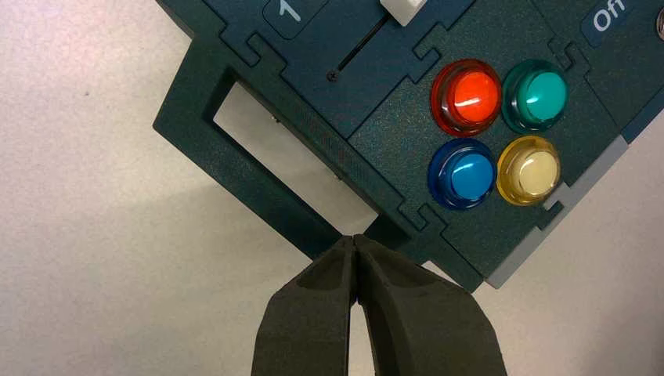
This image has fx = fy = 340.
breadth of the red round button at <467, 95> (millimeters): 30
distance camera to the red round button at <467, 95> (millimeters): 143
